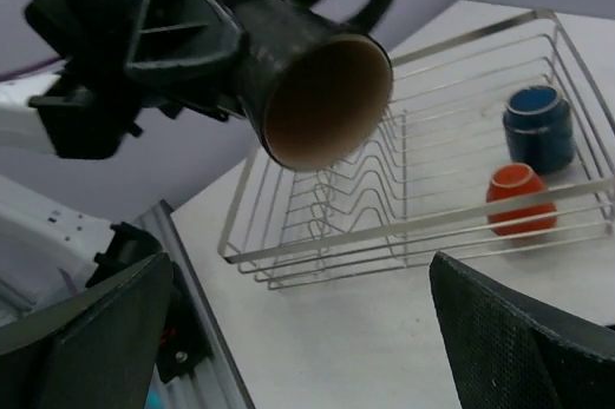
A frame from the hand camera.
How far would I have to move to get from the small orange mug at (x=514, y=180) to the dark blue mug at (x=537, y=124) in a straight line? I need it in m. Around 0.069 meters.
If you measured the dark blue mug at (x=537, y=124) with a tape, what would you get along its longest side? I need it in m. Around 0.092 meters.
